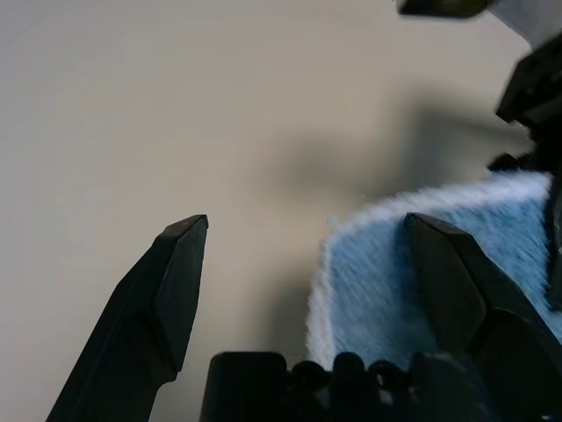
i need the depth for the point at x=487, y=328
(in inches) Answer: Estimated at 3 inches.
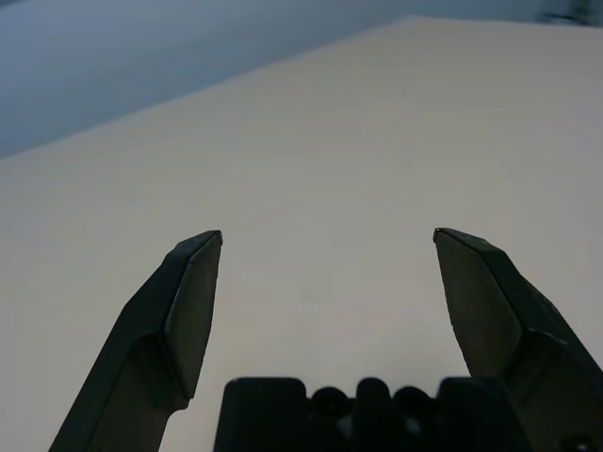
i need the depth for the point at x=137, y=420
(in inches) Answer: Estimated at 3 inches.
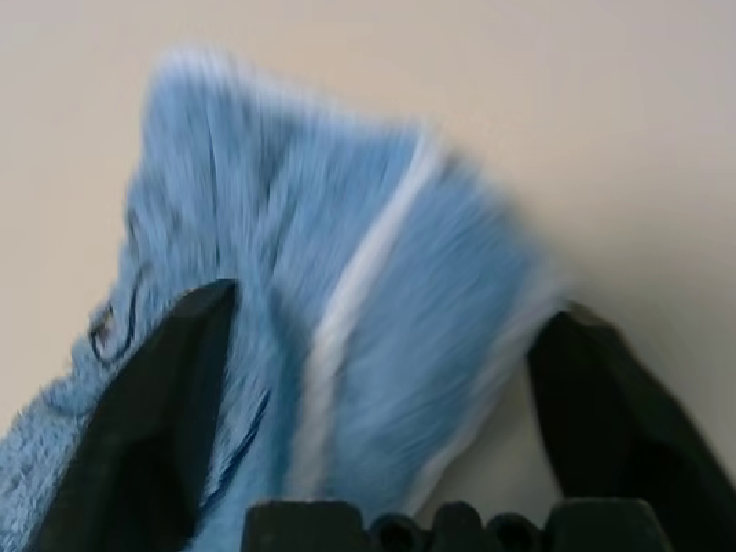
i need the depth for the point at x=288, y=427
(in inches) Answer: Estimated at 5 inches.
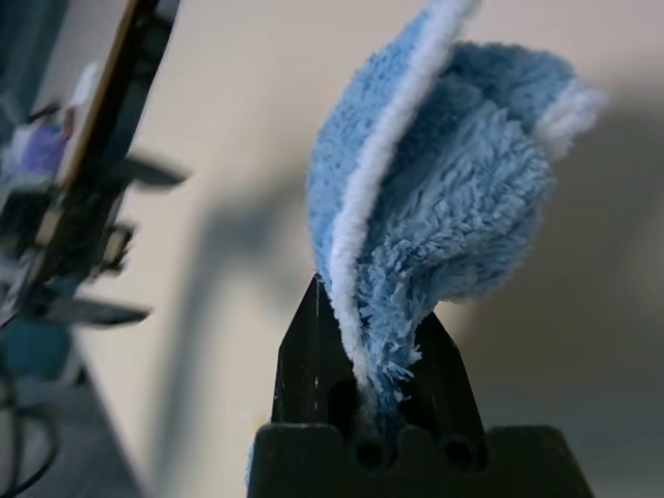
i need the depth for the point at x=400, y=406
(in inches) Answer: Estimated at 3 inches.
